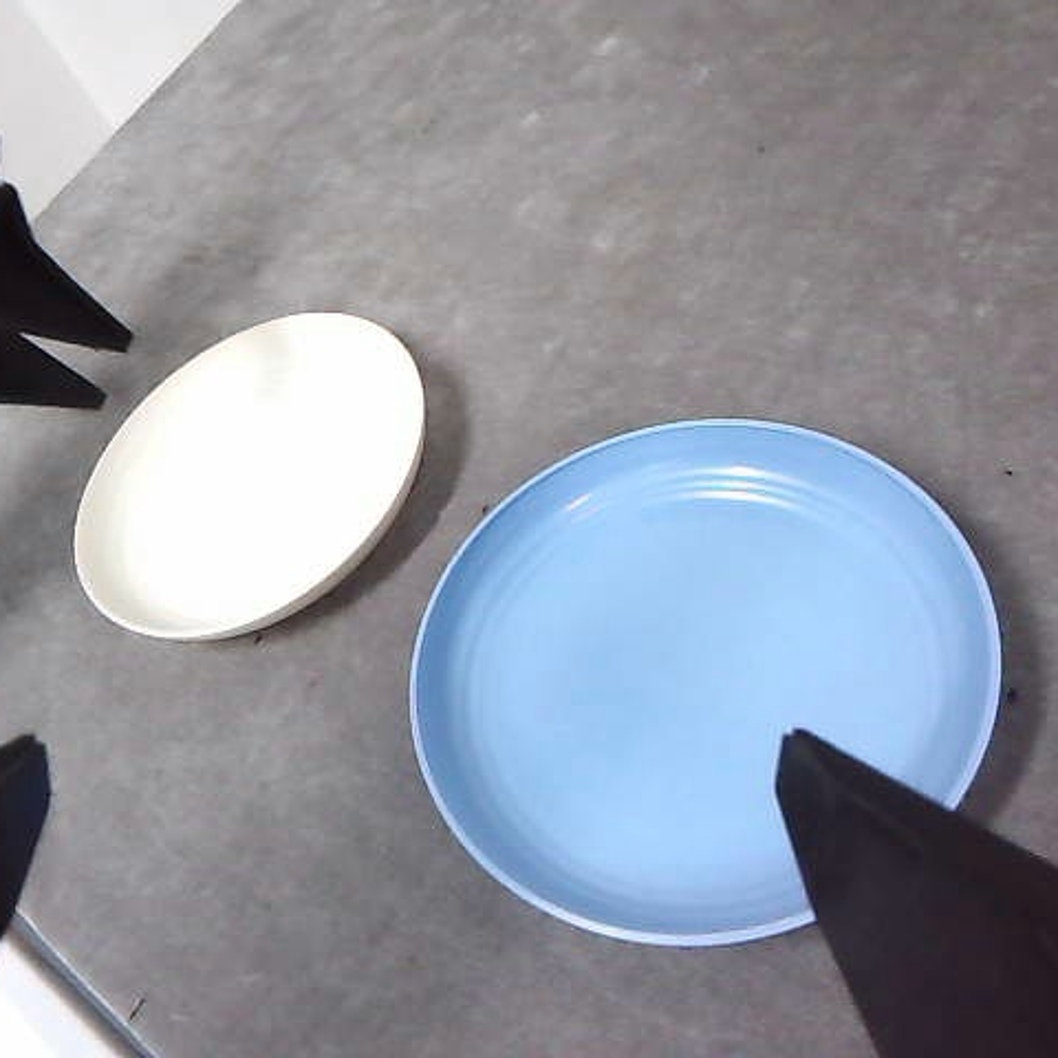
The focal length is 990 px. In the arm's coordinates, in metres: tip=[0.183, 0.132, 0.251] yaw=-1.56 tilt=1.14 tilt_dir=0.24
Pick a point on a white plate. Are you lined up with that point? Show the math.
White plate: pixel (252, 468)
Going straight down, the gripper lands: below the image
Error right in the image: about -0.194 m
Error up in the image: about 0.311 m
Image right, in the arm's axes = (cos(yaw), sin(yaw)) = (cos(-1.56), sin(-1.56)) = (0.011, -1.000)
Image up, in the arm's axes = (-sin(yaw), cos(yaw)) = (1.000, 0.011)
Move = error right * image right + error up * image up = -0.194 * (0.011, -1.000) + 0.311 * (1.000, 0.011) = (0.309, 0.197) m
Target = tip + move = (0.183, 0.132) + (0.309, 0.197) = (0.492, 0.329) m
Distance to move = sqrt(0.309^2 + 0.197^2) = 0.366 m
Lined up (within 0.02 m)? 0.366 >= 0.02, so no
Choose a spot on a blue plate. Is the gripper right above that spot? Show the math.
Blue plate: pixel (704, 671)
Going straight down, the gripper lands: below the image
Error right in the image: about 0.010 m
Error up in the image: about 0.137 m
Image right, in the arm's axes = (cos(yaw), sin(yaw)) = (cos(-1.56), sin(-1.56)) = (0.011, -1.000)
Image up, in the arm's axes = (-sin(yaw), cos(yaw)) = (1.000, 0.011)
Move = error right * image right + error up * image up = 0.010 * (0.011, -1.000) + 0.137 * (1.000, 0.011) = (0.137, -0.008) m
Target = tip + move = (0.183, 0.132) + (0.137, -0.008) = (0.320, 0.124) m
Distance to move = sqrt(0.137^2 + (-0.008)^2) = 0.137 m
Lined up (within 0.02 m)? 0.137 >= 0.02, so no
